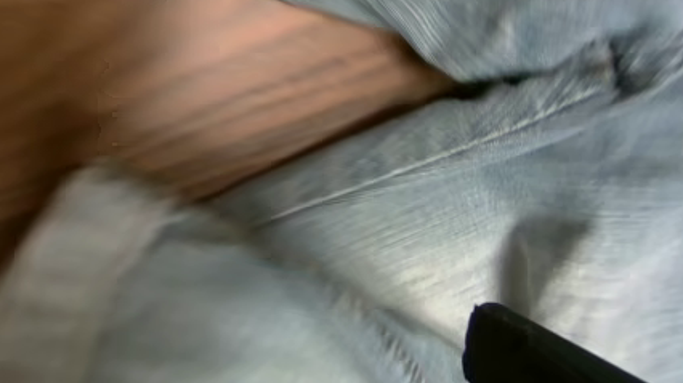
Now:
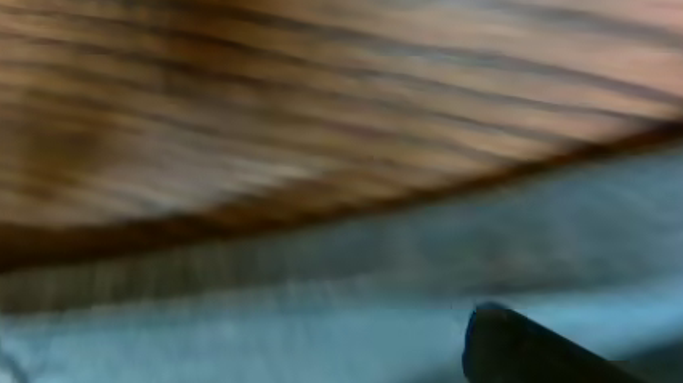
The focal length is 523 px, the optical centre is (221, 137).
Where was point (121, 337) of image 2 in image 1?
out of view
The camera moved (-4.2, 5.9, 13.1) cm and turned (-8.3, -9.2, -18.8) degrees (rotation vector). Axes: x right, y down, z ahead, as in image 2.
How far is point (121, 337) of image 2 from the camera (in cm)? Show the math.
Match in image 1: out of view, so can't triangulate
Depth by eye ~ 12.6 cm
